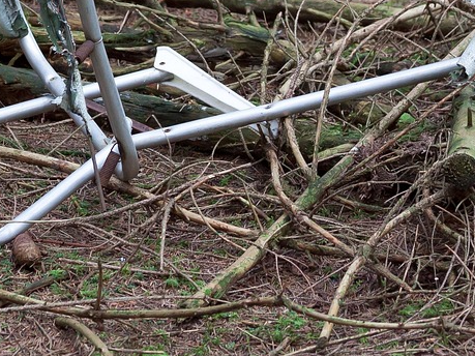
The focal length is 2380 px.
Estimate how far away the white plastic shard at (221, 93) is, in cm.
570.3
